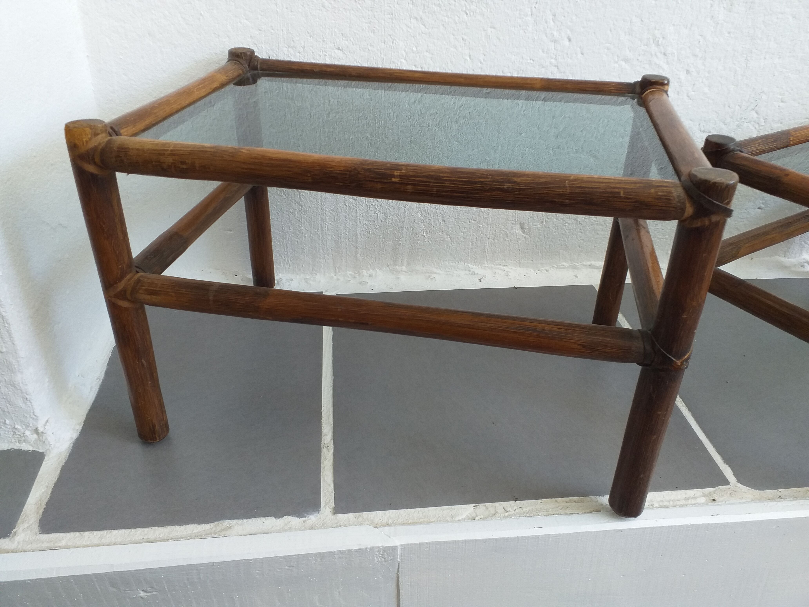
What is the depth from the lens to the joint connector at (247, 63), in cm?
89.7
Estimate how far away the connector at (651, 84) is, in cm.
81.1
